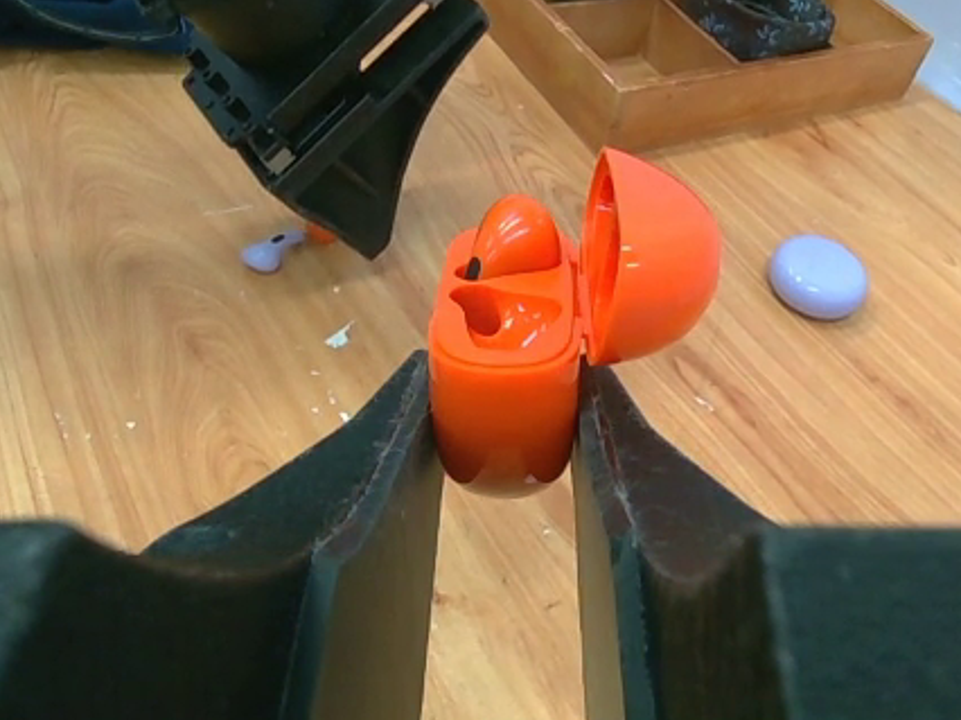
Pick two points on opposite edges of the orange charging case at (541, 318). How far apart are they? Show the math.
True size: about 4.9 cm
Endpoints: (436, 436), (669, 175)
Size in pixels = sqrt((669 - 436)^2 + (436 - 175)^2) = 350 px
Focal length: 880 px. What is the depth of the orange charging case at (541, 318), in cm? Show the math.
Depth = focal length * true size / size in pixels = 880 * 4.9 / 350 = 12.3 cm
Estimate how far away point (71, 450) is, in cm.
31.1
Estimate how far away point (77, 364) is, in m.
0.34
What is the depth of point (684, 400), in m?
0.38
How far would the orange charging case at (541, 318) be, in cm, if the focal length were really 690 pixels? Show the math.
Depth = focal length * true size / size in pixels = 690 * 4.9 / 350 = 9.7 cm
